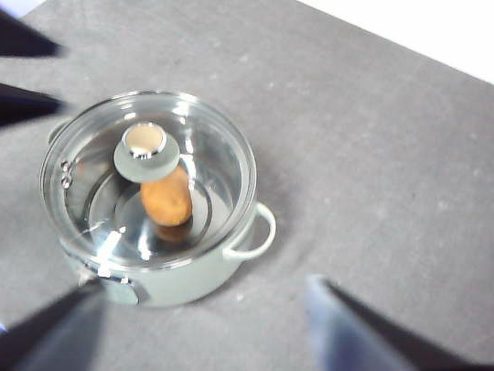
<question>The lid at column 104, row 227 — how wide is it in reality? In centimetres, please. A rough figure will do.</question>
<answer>Something like 24 cm.</answer>
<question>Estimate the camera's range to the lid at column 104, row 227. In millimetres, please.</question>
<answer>Roughly 546 mm from the viewpoint.</answer>
